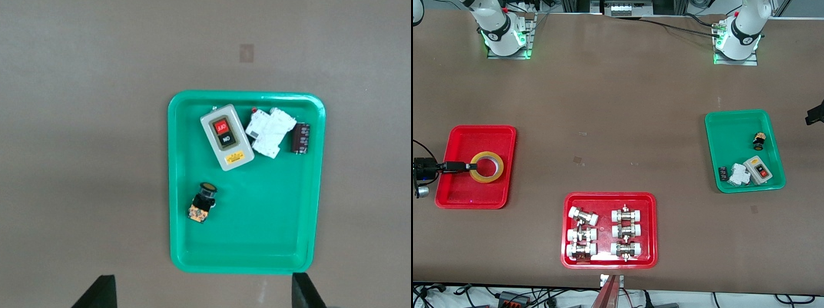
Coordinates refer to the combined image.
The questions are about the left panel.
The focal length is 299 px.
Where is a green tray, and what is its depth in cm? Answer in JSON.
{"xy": [283, 233], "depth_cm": 56.7}
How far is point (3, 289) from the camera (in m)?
0.603
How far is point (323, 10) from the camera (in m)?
0.482
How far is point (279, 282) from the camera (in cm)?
59.2
